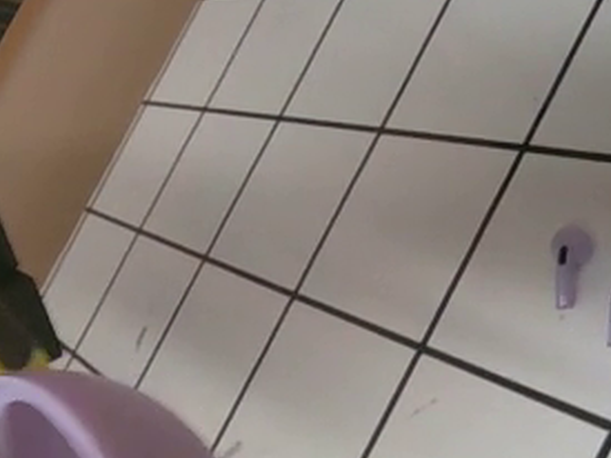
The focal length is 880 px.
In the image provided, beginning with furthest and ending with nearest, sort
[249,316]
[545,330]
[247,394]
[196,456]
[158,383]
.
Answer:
1. [158,383]
2. [249,316]
3. [247,394]
4. [545,330]
5. [196,456]

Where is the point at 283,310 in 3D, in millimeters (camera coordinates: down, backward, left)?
(44, -470, 12)

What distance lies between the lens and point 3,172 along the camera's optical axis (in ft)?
2.409

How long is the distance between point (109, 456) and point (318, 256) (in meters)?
0.387

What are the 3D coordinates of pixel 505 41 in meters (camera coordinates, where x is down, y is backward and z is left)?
(-0.091, -0.447, -0.097)

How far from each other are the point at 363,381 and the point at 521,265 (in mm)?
89

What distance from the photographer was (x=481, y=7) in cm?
47.2

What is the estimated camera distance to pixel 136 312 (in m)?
0.580

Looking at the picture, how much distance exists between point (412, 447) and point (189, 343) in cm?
19.2

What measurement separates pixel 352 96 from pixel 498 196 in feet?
0.481

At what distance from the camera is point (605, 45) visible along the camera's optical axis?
398 millimetres

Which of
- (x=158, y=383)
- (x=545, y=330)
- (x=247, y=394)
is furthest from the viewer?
(x=158, y=383)

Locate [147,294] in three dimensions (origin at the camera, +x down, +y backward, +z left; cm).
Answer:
(4.4, -57.9, 10.6)

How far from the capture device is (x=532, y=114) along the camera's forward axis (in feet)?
1.341

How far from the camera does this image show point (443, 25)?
0.488 meters

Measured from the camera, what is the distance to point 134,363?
552 millimetres

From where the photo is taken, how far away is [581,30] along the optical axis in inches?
16.29

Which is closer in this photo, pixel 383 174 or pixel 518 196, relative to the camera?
pixel 518 196

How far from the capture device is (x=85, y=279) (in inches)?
25.95

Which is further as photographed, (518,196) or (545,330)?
(518,196)

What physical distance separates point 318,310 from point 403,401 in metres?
0.084

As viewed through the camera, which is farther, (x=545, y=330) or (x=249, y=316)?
(x=249, y=316)

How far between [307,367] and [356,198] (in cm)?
9.5
